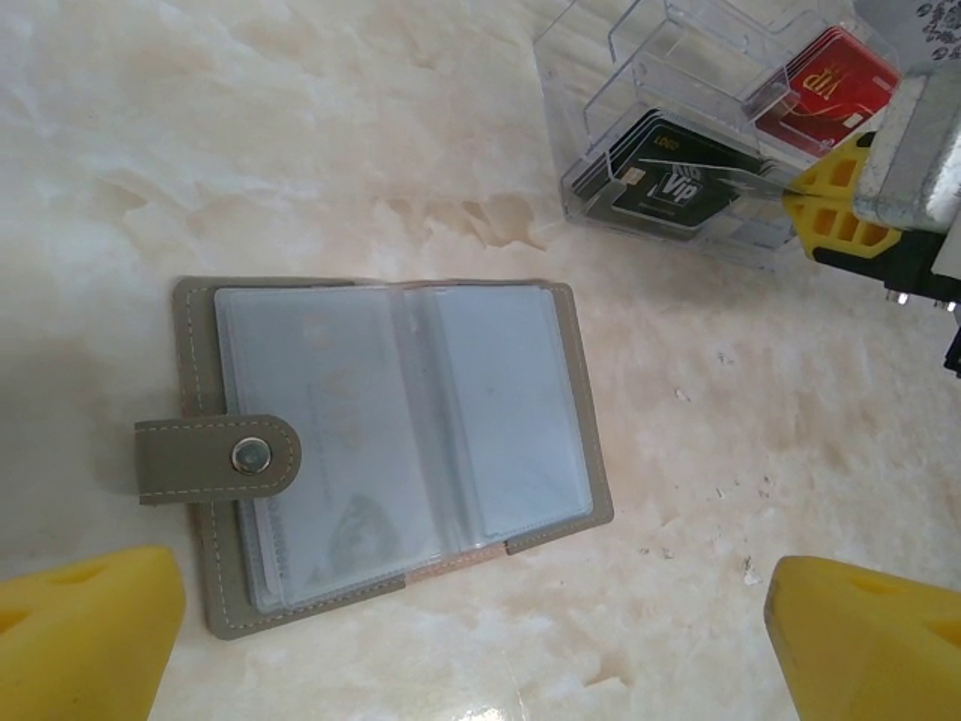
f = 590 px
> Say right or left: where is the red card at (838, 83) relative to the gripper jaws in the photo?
right
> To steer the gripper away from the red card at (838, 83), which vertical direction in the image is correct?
down
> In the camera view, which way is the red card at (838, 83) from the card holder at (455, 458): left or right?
right
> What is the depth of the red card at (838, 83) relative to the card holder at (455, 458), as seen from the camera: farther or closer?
farther
